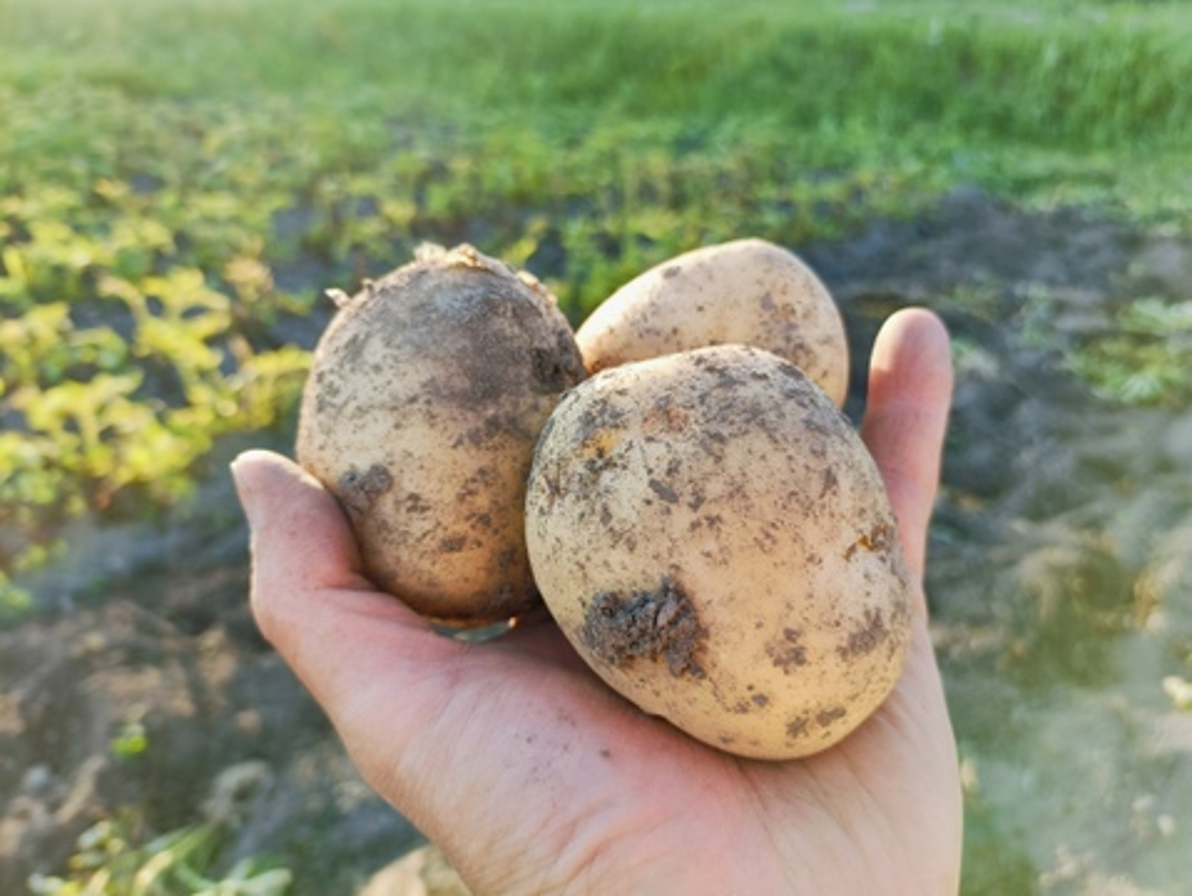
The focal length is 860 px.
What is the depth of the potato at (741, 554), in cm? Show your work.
Endpoints: (733, 345), (733, 755)
Real span ≈ 8.1 cm
Apparent span = 755 - 345 = 410 px
Depth = focal length × real span / apparent span = 860 × 8.1 / 410 = 17.0 cm
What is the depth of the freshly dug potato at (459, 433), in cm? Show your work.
Endpoints: (439, 245), (439, 619)
Real span ≈ 8.2 cm
Apparent span = 619 - 245 = 374 px
Depth = focal length × real span / apparent span = 860 × 8.2 / 374 = 18.9 cm
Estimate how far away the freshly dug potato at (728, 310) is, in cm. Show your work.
Endpoints: (576, 330), (850, 368)
Real span ≈ 7.1 cm
Apparent span = √((850 - 576)² + (368 - 330)²) = 277 px
Depth = focal length × real span / apparent span = 860 × 7.1 / 277 = 22.0 cm
